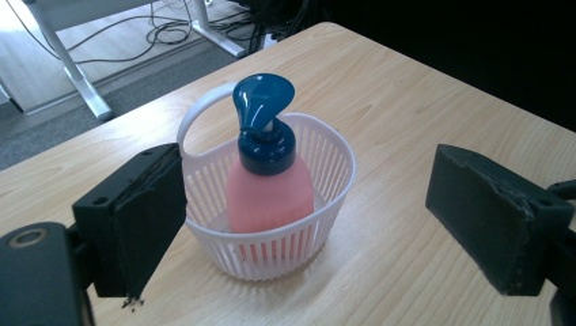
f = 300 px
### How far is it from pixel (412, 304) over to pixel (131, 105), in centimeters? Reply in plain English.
I get 150.1cm.

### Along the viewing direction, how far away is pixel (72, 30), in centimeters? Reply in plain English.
The camera is 187.3cm from pixel (72, 30).

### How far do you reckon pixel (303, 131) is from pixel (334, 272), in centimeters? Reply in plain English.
My estimate is 13.0cm.

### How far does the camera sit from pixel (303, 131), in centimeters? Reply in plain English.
Close to 26.6cm.

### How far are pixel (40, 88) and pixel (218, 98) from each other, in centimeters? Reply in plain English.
I'd say 179.4cm.

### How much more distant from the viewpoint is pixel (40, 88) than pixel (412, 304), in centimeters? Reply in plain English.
The gap is 123.6cm.

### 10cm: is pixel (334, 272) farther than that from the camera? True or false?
True.

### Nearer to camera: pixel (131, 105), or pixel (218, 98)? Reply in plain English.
Pixel (218, 98) is closest.

